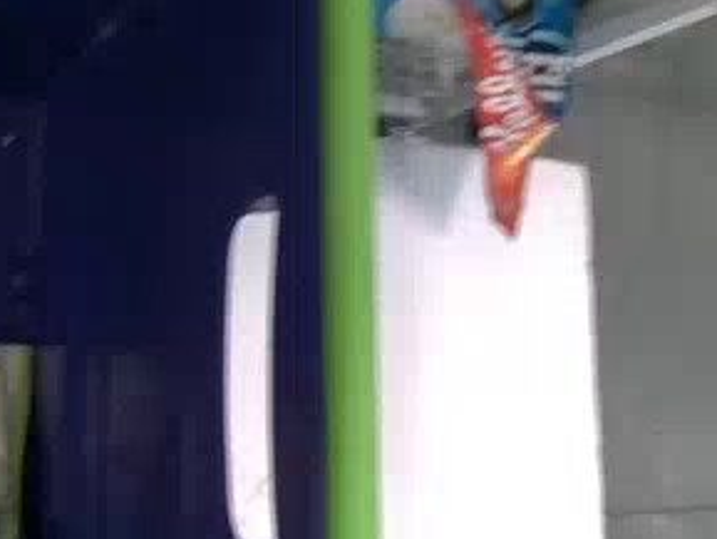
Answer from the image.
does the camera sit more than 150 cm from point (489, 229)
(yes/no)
No.
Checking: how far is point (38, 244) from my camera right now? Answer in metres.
Approximately 0.56 m.
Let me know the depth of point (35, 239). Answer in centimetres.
Approximately 56 cm.
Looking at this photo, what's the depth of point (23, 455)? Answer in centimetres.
Approximately 55 cm.
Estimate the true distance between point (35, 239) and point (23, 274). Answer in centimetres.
Approximately 2 cm.
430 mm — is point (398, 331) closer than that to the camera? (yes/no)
No.
